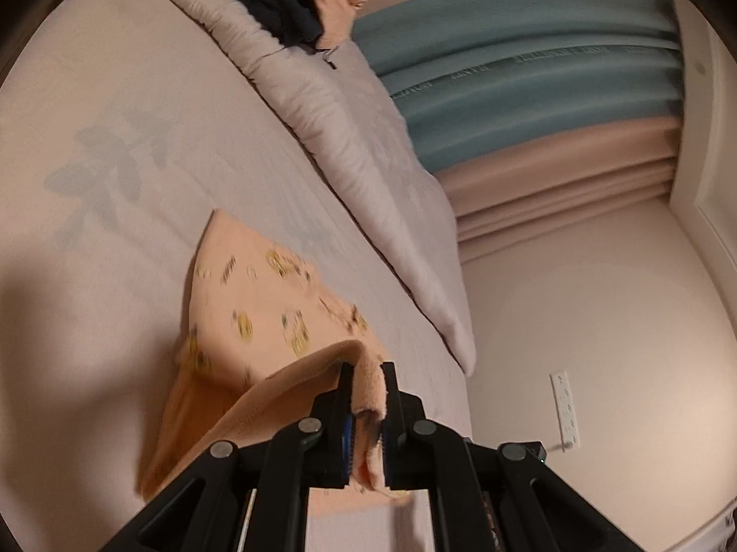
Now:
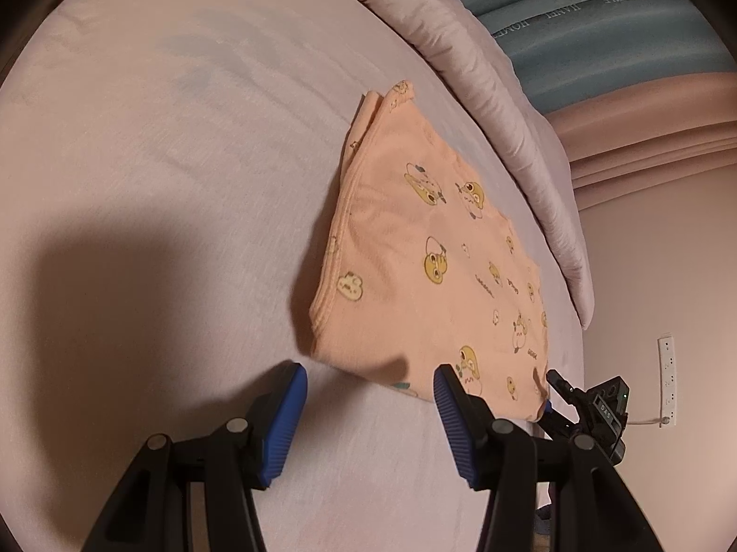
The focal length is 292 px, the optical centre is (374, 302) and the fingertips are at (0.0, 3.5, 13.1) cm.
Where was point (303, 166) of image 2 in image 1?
[150, 303]
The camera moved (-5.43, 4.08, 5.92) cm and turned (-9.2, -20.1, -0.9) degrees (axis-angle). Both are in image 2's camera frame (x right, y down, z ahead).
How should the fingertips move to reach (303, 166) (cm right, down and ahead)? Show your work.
Match in image 1: (150, 303)
Lens distortion: too large to triangulate
Estimated depth ≈ 13.9 cm
Right of the camera ≈ -3.7 cm
Down from the camera ≈ -7.2 cm
Offset = (right, down, depth) - fingertips = (-3.7, -7.2, 13.9) - (0.0, 3.5, 13.1) = (-3.7, -10.7, 0.8) cm
Would closing now pinch that exact spot? no
